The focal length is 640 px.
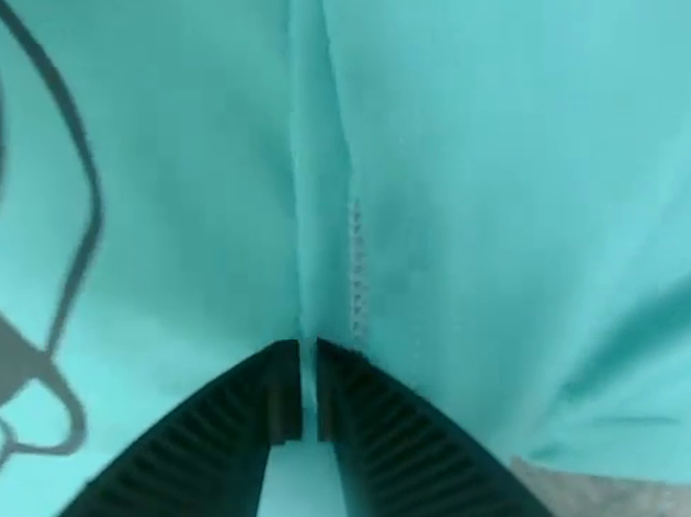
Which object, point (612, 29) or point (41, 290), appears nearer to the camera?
point (612, 29)

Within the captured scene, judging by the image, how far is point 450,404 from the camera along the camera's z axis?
5.04 inches

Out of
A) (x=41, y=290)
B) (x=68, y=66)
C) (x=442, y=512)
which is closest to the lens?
(x=442, y=512)

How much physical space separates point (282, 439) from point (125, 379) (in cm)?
3.6

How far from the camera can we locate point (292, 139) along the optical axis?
0.112 metres

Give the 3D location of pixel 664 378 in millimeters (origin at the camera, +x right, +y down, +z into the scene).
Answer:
(60, 22, 122)

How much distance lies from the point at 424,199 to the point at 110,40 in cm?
6.0

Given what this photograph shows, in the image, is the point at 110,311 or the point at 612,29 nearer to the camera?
the point at 612,29

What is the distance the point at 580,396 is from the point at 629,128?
51 millimetres

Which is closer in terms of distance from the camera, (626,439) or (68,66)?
(68,66)

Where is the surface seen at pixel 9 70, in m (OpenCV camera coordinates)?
(-0.057, -0.032, 0.108)

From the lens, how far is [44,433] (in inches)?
5.59

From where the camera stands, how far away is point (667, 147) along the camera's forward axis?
0.110 metres

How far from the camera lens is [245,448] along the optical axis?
4.02 inches

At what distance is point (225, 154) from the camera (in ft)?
0.373

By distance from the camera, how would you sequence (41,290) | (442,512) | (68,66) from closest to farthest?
(442,512) → (68,66) → (41,290)

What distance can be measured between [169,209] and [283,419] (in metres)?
0.044

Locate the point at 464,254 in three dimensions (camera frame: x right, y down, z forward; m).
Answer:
(0.022, -0.001, 0.119)

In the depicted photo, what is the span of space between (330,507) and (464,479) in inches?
2.13

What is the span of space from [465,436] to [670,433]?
0.178ft

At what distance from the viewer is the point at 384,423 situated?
0.106 meters

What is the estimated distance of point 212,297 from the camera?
0.405 ft

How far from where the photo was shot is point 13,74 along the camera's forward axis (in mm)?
108
